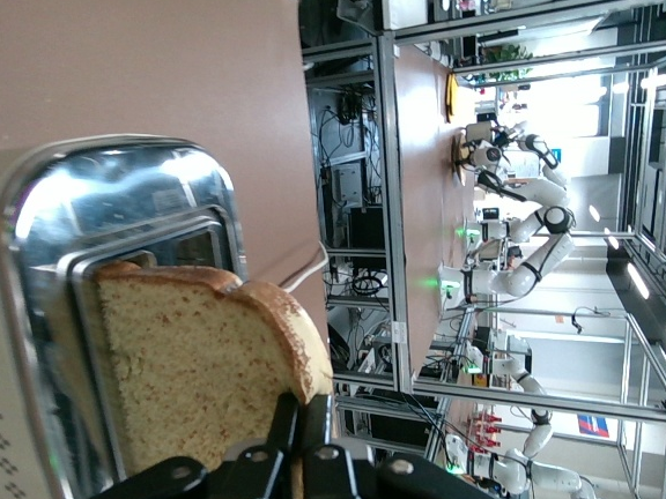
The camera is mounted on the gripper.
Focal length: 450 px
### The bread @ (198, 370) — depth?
0.174 metres.

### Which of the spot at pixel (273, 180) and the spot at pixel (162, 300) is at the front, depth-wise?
The spot at pixel (162, 300).

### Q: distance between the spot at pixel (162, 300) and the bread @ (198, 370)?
0.031 metres.

